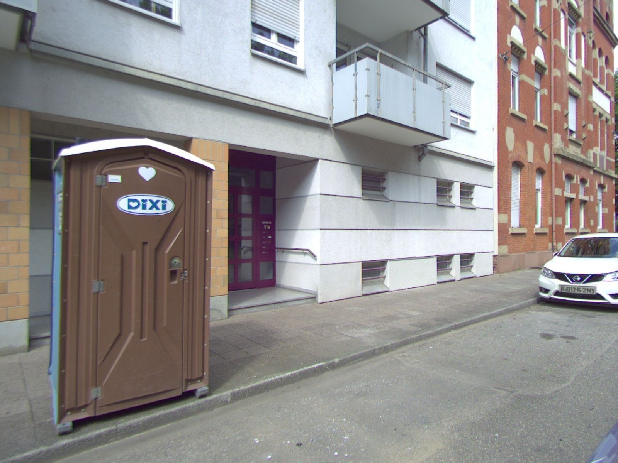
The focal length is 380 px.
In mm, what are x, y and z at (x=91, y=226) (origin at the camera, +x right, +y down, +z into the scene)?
(-1661, -37, 3014)

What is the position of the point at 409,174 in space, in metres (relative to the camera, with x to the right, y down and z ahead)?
(2.54, -1.38, 9.52)

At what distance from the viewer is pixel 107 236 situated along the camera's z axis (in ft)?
10.1

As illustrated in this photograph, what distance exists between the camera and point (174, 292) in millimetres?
7164

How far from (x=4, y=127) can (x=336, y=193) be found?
530 cm

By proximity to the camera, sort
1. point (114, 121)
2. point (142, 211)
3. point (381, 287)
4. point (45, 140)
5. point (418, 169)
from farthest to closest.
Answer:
point (418, 169) > point (381, 287) > point (45, 140) > point (114, 121) > point (142, 211)

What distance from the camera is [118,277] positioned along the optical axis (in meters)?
3.09

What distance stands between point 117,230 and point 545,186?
55.3 ft

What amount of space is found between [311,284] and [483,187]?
727 cm

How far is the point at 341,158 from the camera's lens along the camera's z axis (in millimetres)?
8020

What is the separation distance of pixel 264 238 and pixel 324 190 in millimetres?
1889

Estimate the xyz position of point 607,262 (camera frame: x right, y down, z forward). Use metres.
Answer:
(5.90, 0.58, 7.32)

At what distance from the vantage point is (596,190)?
1946cm

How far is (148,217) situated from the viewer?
10.6 feet

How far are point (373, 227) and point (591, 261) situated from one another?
4440 millimetres

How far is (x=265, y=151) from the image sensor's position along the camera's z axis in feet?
23.4

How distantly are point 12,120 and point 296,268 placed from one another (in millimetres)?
5261

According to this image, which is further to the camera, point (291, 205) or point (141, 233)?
point (291, 205)

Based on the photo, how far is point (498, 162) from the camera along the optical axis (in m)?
12.6

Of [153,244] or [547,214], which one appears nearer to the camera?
[153,244]

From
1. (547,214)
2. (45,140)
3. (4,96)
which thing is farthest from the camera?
(547,214)

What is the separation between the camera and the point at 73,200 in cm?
295

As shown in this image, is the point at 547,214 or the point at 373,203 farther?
the point at 547,214
